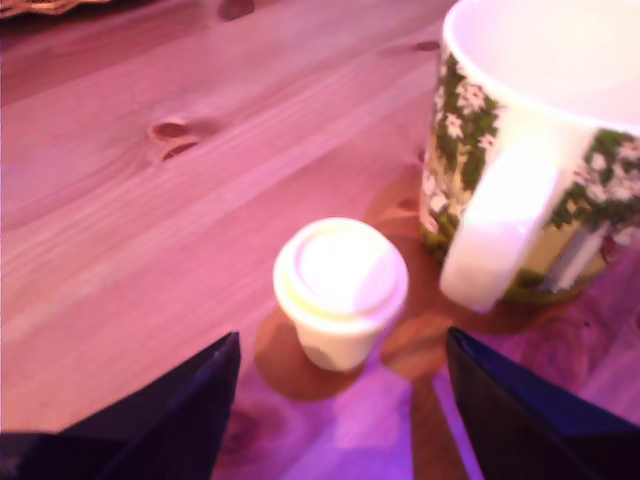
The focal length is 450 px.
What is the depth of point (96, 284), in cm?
16.5
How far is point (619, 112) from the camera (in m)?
0.155
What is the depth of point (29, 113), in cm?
22.9
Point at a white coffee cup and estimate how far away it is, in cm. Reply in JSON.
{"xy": [540, 150], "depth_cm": 11.0}
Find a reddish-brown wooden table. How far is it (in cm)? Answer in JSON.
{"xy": [150, 220], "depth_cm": 18.5}
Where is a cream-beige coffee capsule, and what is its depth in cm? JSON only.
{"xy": [340, 285], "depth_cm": 11.7}
